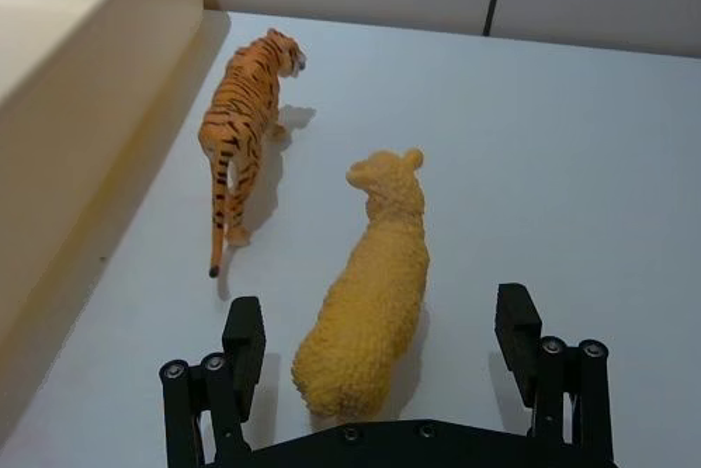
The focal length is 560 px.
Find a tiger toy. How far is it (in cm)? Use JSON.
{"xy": [245, 128], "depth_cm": 21.3}
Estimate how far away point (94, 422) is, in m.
0.18
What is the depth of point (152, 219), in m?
0.24
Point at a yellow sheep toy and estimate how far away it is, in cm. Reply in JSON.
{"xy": [368, 288], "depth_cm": 17.2}
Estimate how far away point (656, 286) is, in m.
0.23
